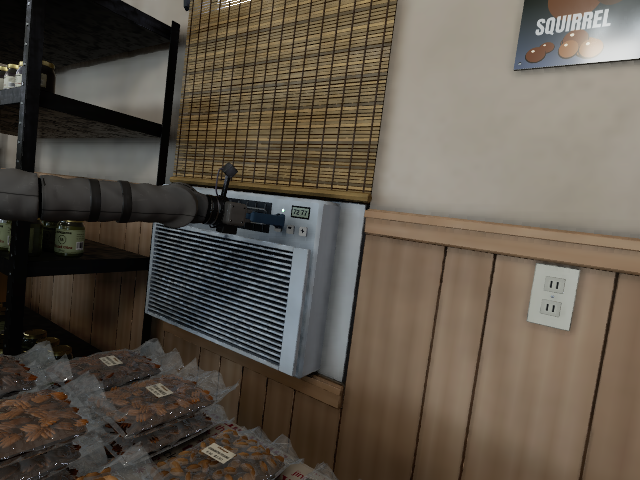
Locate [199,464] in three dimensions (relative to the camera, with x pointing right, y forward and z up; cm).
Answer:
(-19.1, 61.7, -35.5)

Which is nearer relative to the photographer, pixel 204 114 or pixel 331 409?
pixel 331 409

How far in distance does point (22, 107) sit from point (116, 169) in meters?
0.60

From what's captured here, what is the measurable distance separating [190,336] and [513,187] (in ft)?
3.49

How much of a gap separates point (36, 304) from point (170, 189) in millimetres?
1791

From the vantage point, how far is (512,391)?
0.77 metres

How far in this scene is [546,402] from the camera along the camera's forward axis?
739 mm

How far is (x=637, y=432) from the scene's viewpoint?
663mm

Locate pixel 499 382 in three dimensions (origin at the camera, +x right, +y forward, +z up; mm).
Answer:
(361, 785, -287)

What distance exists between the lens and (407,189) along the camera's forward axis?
90.5 cm

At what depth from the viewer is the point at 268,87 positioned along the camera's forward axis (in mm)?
1156

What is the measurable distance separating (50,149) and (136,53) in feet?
2.65

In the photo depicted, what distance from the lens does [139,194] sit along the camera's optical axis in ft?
2.30

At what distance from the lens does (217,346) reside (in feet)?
4.04

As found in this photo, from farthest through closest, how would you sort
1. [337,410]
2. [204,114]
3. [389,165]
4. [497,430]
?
[204,114] > [337,410] > [389,165] > [497,430]

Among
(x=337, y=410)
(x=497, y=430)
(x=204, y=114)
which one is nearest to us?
(x=497, y=430)

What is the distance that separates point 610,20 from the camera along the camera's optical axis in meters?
0.69

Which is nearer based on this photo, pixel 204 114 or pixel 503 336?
pixel 503 336

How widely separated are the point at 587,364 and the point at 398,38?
2.598 ft

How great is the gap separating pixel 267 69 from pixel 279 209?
0.46 metres

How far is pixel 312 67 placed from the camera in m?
1.03

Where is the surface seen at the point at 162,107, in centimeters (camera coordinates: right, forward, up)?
(-58.1, 144.0, 48.9)
